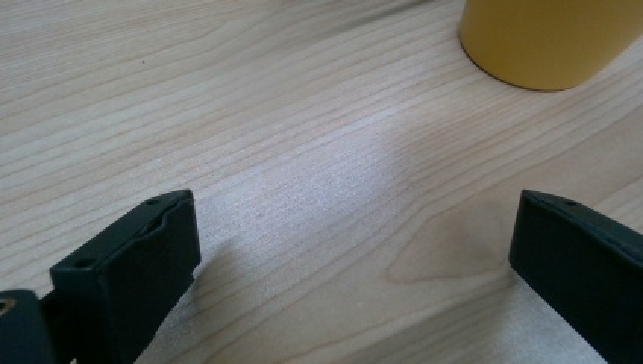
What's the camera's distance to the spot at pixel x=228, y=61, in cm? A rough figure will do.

14 cm

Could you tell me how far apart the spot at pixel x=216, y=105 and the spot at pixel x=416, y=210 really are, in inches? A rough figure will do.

3 in

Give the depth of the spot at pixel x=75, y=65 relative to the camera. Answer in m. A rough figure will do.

0.14 m

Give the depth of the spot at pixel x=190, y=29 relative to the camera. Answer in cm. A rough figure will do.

15 cm

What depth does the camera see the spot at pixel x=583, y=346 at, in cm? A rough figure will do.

9 cm

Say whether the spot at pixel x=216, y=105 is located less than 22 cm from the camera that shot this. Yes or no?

yes

